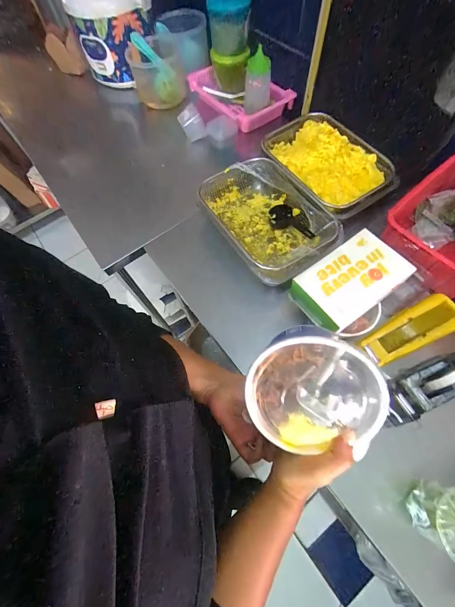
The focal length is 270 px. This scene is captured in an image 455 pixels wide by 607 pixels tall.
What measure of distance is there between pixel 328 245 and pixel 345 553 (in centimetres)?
126.2

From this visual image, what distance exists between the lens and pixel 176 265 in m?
0.73

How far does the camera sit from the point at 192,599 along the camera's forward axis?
0.688 ft

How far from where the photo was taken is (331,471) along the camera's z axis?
10.38 inches

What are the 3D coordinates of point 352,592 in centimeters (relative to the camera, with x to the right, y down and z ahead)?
(47.3, 109.5, 102.4)

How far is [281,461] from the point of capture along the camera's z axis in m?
0.29

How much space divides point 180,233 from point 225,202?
0.14 m

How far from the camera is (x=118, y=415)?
21.0cm

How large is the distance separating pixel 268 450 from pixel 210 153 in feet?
2.82

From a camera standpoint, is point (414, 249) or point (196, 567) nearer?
point (196, 567)

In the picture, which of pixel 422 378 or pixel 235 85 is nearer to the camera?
pixel 422 378

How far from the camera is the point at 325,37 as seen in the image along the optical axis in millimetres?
612

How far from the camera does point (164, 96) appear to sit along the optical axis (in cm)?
95.5

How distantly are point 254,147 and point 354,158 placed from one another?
0.34m

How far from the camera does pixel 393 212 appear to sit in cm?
54.4

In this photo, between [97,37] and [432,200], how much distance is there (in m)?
1.11

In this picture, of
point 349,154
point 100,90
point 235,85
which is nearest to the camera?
point 349,154

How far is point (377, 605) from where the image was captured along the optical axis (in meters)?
0.97

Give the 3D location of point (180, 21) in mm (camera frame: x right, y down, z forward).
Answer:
(-179, -1080, 1033)

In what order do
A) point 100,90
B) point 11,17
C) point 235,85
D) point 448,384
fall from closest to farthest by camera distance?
point 448,384 → point 235,85 → point 100,90 → point 11,17

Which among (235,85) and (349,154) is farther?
(235,85)

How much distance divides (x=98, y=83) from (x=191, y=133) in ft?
1.86

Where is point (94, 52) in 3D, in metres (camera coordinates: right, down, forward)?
(-0.450, -0.848, 0.912)
